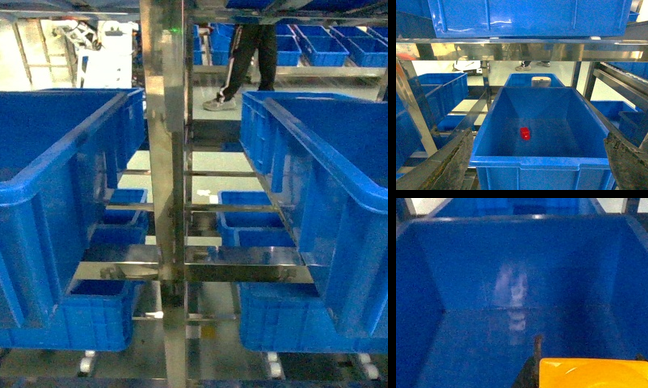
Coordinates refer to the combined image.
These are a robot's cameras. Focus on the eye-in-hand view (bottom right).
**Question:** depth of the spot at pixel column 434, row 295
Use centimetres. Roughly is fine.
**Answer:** 52 cm or so.

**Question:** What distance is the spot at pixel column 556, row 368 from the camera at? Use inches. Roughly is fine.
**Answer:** The depth is 3 in.

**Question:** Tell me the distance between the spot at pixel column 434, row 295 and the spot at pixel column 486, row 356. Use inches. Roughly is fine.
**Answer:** They're about 6 in apart.

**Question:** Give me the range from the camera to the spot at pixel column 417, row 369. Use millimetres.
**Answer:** I'd estimate 440 mm.

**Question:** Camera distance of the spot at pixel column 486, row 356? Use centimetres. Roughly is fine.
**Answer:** I'd estimate 46 cm.

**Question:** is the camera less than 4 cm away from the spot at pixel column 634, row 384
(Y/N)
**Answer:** N

